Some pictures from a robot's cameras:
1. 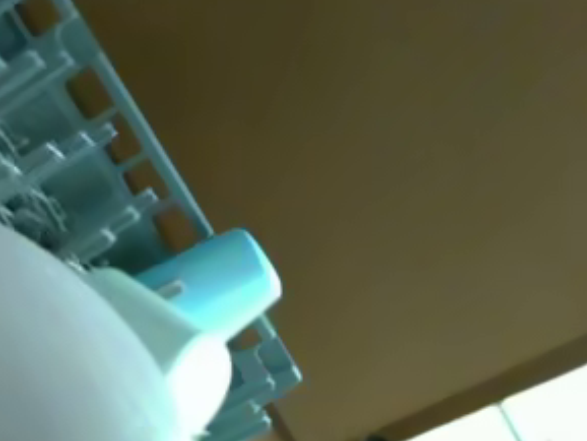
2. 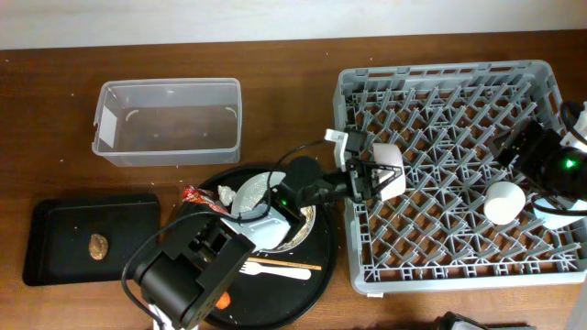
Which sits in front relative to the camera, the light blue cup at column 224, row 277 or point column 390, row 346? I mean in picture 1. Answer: The light blue cup at column 224, row 277
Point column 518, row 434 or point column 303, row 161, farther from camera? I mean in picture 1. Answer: Point column 518, row 434
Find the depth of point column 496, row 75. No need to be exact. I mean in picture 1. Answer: 61 centimetres
